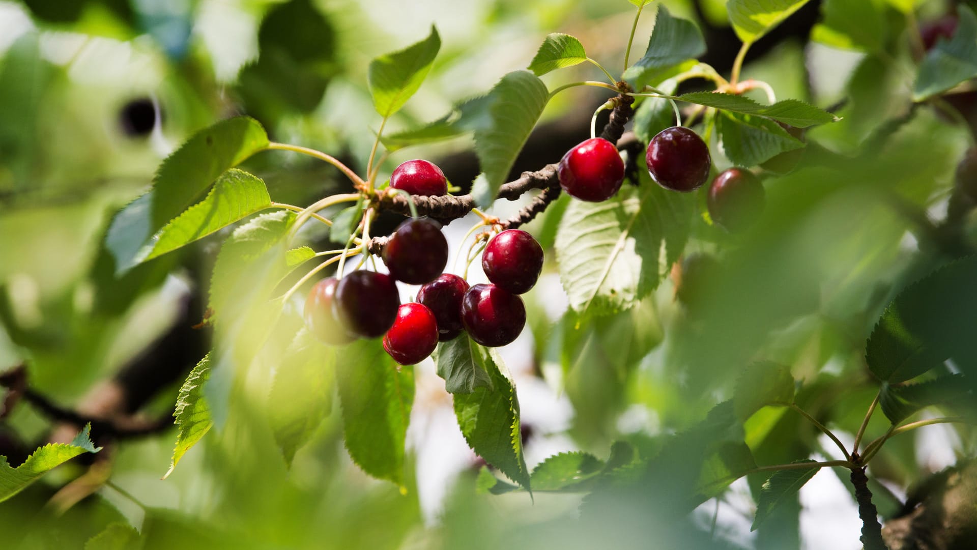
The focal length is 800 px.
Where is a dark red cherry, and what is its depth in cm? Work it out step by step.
Position in the image: (416, 251)
Opposite edges: (397, 280), (436, 222)
Apparent size = √((436 - 397)² + (280 - 222)²) = 70 px
Real size ≈ 2.1 cm
Depth = focal length · real size / apparent size = 800 · 2.1 / 70 = 24.0 cm
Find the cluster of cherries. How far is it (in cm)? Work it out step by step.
Position in the image: (437, 289)
Opposite edges: (304, 313), (542, 260)
Apparent size = √((542 - 304)² + (313 - 260)²) = 244 px
Real size ≈ 8.1 cm
Depth = focal length · real size / apparent size = 800 · 8.1 / 244 = 26.6 cm
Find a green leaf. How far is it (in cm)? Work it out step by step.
Position in the image: (773, 111)
Opposite edges: (671, 97), (837, 119)
Apparent size = √((837 - 671)² + (119 - 97)²) = 167 px
Real size ≈ 5.3 cm
Depth = focal length · real size / apparent size = 800 · 5.3 / 167 = 25.4 cm
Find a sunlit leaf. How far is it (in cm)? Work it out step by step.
Position in the image: (506, 129)
Opposite edges: (479, 205), (528, 71)
Apparent size = √((528 - 479)² + (205 - 71)²) = 143 px
Real size ≈ 4.1 cm
Depth = focal length · real size / apparent size = 800 · 4.1 / 143 = 22.9 cm
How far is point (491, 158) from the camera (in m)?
0.22
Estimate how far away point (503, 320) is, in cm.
26.5
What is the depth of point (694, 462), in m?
0.28
